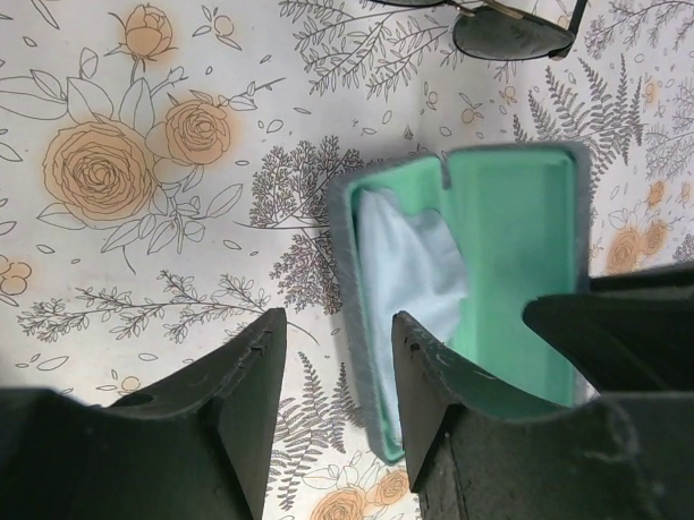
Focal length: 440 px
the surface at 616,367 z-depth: 18.5 cm.
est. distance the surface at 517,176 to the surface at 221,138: 13.1 cm.
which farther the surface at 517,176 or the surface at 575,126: The surface at 575,126.
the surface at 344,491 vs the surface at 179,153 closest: The surface at 179,153.
